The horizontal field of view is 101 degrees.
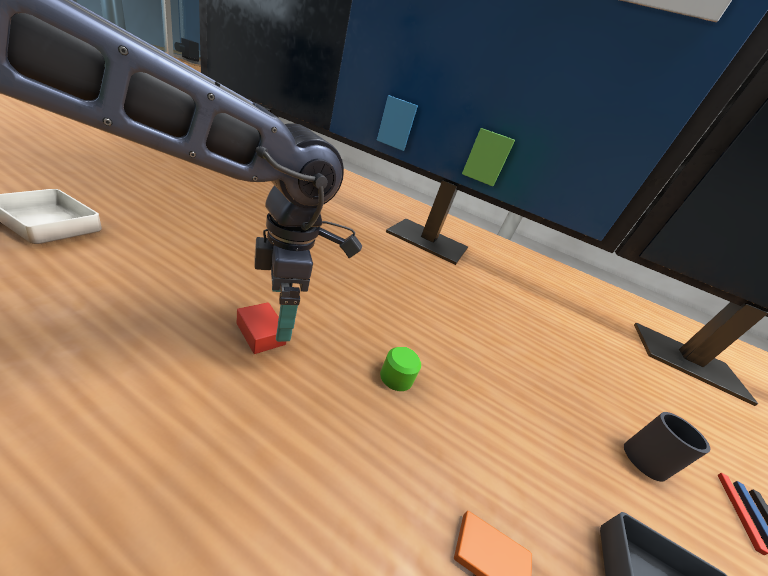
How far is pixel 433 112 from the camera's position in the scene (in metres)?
0.92

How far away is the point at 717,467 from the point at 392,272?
0.76 m

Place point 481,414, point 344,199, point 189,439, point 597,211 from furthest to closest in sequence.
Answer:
1. point 344,199
2. point 597,211
3. point 481,414
4. point 189,439

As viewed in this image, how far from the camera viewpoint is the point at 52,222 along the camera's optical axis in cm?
56.8

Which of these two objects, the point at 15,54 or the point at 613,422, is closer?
the point at 15,54

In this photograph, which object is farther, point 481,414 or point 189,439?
point 481,414

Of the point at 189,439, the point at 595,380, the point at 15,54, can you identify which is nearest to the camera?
the point at 15,54

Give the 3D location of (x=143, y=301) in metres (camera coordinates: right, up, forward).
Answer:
(-0.402, -0.023, 0.527)

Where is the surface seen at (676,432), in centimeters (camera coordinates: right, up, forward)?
(49.8, -24.6, 53.7)

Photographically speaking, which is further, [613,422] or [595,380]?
[595,380]

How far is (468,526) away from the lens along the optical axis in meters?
0.37

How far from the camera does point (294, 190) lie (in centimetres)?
35.6

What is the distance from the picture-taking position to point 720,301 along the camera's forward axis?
3.65 metres

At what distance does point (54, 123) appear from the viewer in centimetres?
103.1

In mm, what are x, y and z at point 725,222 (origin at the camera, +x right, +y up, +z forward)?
(808, 155, 746)

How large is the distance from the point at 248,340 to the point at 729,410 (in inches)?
43.44

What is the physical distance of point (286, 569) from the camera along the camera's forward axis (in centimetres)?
30.5

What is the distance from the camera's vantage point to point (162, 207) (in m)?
0.79

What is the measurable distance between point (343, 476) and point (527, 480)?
0.886 feet

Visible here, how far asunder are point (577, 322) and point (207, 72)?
5.122 feet

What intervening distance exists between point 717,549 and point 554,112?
0.89 meters

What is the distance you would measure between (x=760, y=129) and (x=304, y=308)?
1027 mm

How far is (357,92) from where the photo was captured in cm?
98.9
